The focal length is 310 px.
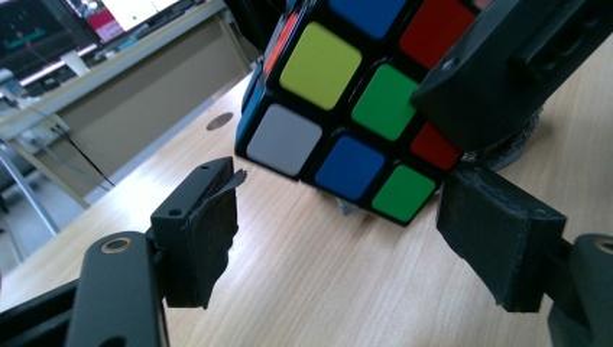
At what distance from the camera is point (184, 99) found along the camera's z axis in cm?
166.1

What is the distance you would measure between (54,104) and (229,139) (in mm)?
1253

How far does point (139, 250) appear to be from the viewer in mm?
65

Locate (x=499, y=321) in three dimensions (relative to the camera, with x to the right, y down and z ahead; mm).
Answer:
(93, 72, 150)

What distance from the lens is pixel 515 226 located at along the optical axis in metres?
0.07

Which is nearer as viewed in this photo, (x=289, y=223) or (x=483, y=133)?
(x=483, y=133)

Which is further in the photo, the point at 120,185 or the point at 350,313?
the point at 120,185

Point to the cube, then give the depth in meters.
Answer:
(340, 101), 0.092 meters

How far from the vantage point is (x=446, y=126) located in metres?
0.09

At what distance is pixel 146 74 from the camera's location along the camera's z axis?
1.51 metres

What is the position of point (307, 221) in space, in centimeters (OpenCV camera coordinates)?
(0.1, 3.9, 25.5)

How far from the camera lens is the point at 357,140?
0.10 m

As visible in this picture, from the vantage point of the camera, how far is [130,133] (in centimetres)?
147.8

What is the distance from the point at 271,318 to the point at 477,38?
191 mm

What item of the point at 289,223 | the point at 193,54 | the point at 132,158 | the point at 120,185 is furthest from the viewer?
the point at 193,54

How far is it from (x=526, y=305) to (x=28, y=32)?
2.01 m

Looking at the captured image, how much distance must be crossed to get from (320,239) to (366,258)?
0.135 ft

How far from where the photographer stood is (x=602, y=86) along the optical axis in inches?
9.36
